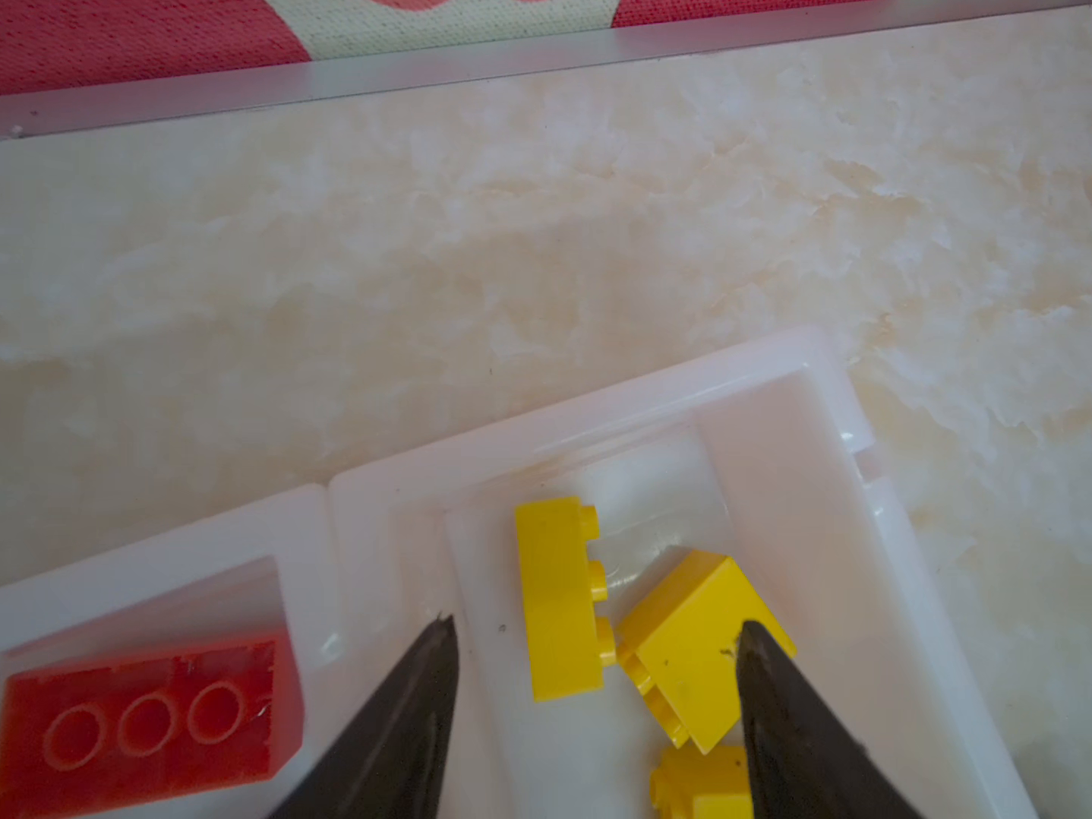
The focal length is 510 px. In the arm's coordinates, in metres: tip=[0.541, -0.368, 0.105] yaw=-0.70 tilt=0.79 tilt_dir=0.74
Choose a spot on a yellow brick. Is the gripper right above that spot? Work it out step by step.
Yellow brick: at (680, 630)
Where the gripper would land: (569, 609)
Gap right in the picture ~ 0.033 m
Gap up in the picture ~ -0.006 m
Picture right, in the arm's axes = (cos(yaw), sin(yaw)) = (cos(-0.70), sin(-0.70)) = (0.765, -0.644)
Picture up, in the arm's axes = (-sin(yaw), cos(yaw)) = (0.644, 0.765)
Move = gap right * picture right + gap up * picture up = 0.033 * (0.765, -0.644) + (-0.006) * (0.644, 0.765) = (0.021, -0.026) m
Target = tip + move = (0.541, -0.368) + (0.021, -0.026) = (0.562, -0.394) m
Length of the move = sqrt(0.021**2 + (-0.026)**2) = 0.033 m
Lined up (within 0.02 m)? 0.033 >= 0.02, so no
